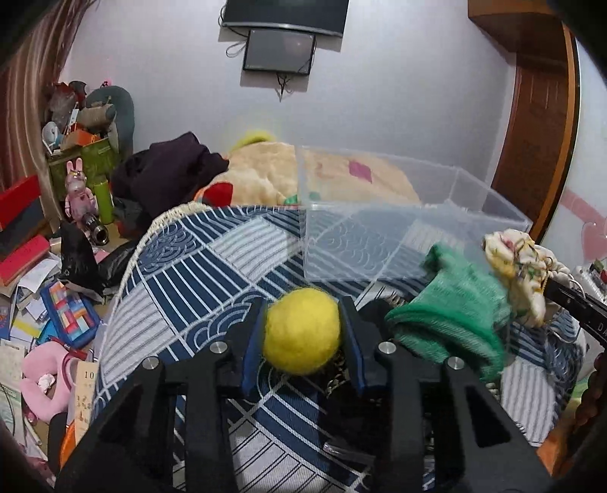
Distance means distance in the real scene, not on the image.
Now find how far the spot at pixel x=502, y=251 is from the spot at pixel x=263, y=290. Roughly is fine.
roughly 0.18 metres
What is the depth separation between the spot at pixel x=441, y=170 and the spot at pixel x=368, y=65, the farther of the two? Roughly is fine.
roughly 0.87 metres
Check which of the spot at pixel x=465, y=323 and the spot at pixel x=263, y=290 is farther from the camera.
the spot at pixel x=263, y=290
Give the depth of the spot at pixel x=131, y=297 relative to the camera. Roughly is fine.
roughly 0.16 metres
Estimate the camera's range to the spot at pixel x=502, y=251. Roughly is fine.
roughly 0.11 metres
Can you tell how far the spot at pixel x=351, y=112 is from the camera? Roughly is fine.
roughly 1.36 metres
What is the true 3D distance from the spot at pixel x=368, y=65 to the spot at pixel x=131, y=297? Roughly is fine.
roughly 1.70 metres
